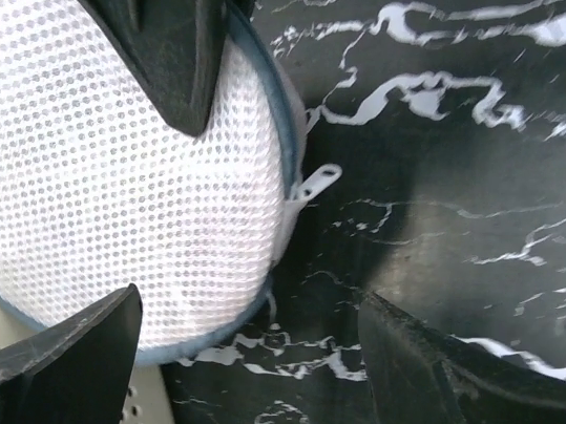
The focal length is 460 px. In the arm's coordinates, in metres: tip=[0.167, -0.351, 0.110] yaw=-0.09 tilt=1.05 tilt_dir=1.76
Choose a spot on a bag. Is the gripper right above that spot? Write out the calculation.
Bag: at (88, 171)
Going straight down, the gripper lands at: (334, 302)
Error right in the image ≈ -0.054 m
Error up in the image ≈ 0.047 m
Image right, in the arm's axes = (cos(yaw), sin(yaw)) = (cos(-0.09), sin(-0.09)) = (0.996, -0.090)
Image up, in the arm's axes = (-sin(yaw), cos(yaw)) = (0.090, 0.996)
Move = error right × image right + error up × image up = -0.054 × (0.996, -0.090) + 0.047 × (0.090, 0.996) = (-0.050, 0.052) m
New position = tip + move = (0.167, -0.351) + (-0.050, 0.052) = (0.117, -0.299) m
Length of the move = √((-0.050)² + 0.052²) = 0.072 m
Lined up (within 0.02 m)? 0.072 ≥ 0.02, so no
